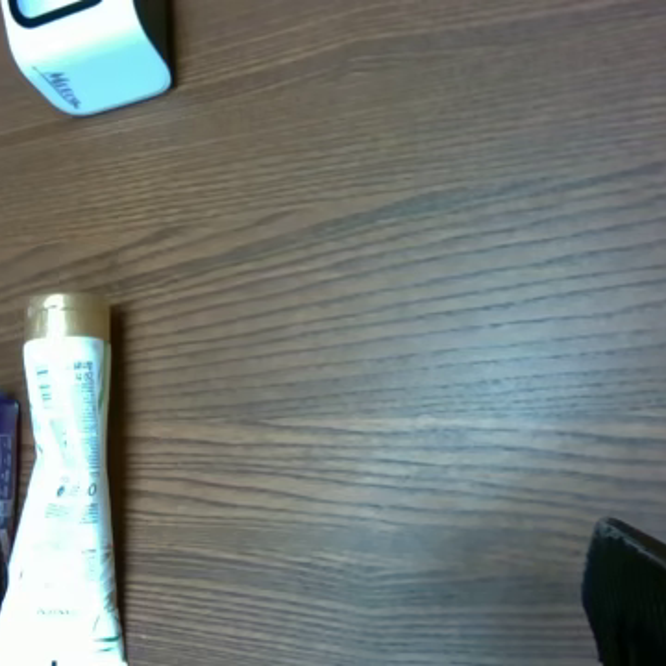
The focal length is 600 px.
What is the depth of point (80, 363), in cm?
32.2
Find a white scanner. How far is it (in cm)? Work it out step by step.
Pixel: (87, 45)
Edges: (15, 58), (165, 58)
Size in pixels = 165 - 15 = 150 px
Real size ≈ 9.2 cm
Distance = focal length * real size / size in pixels = 600 * 9.2 / 150 = 36.8 cm
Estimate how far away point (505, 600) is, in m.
0.274
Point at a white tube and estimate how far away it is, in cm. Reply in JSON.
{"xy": [60, 616], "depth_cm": 30.9}
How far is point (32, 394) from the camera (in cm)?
33.1
